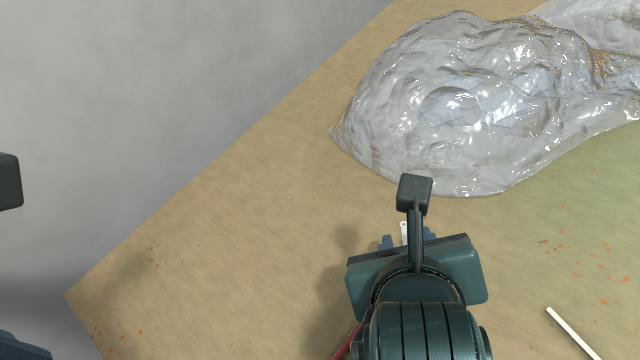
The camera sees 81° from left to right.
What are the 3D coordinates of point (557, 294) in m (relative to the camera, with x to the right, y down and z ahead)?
(0.253, 0.122, 0.400)

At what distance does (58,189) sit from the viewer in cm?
56.4

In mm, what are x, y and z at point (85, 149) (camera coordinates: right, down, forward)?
(-356, -46, 569)

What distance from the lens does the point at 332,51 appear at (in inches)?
35.39

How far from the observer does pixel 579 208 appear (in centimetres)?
45.4

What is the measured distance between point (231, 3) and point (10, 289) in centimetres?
57.5

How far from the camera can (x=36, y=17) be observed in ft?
1.519

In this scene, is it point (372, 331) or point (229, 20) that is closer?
point (372, 331)

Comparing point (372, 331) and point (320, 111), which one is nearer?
point (372, 331)

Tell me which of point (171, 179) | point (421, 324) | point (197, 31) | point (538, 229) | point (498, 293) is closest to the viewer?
point (421, 324)

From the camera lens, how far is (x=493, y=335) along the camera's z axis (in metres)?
0.390

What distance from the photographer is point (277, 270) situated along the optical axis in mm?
493

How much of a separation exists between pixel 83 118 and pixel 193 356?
1.223 ft

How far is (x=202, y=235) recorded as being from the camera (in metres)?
0.558

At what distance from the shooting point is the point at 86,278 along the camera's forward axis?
0.556 metres

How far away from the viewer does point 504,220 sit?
46.6 centimetres

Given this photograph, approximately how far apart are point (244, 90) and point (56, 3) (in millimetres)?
334

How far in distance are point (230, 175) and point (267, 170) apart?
65 millimetres

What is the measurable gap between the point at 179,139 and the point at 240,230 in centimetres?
24.5

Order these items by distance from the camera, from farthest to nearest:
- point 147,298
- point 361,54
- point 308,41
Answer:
point 308,41, point 361,54, point 147,298

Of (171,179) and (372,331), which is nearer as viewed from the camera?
(372,331)

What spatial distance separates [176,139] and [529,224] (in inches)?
22.64

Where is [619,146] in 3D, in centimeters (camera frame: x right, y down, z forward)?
(39.4, -4.4, 49.4)
